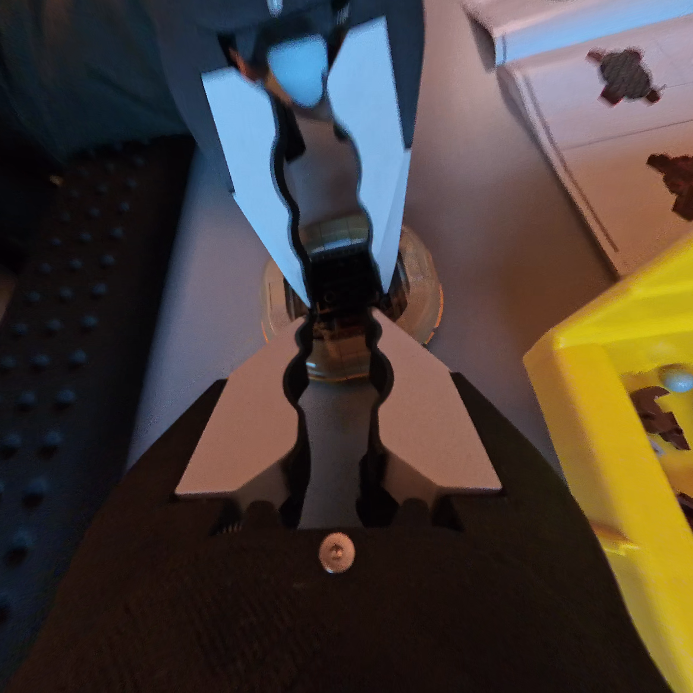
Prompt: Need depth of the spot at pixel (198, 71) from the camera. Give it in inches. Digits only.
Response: 4.4

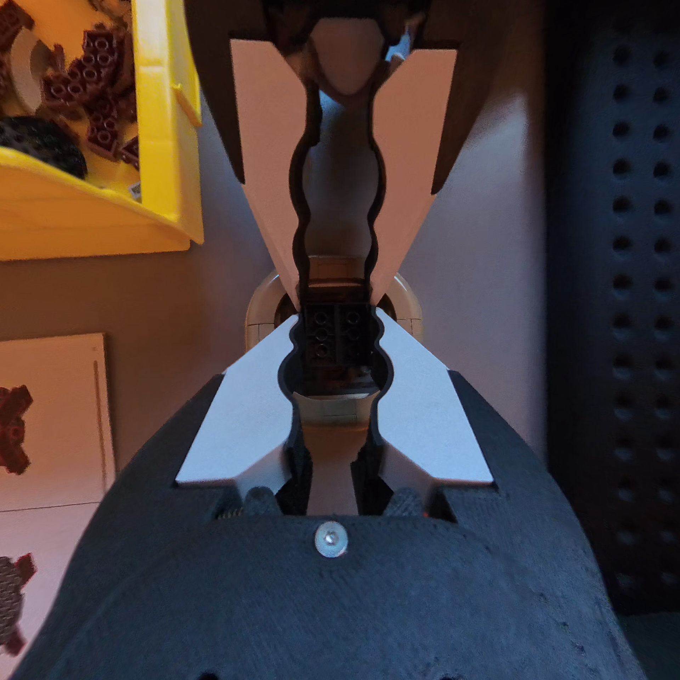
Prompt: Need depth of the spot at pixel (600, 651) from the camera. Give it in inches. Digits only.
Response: 1.6

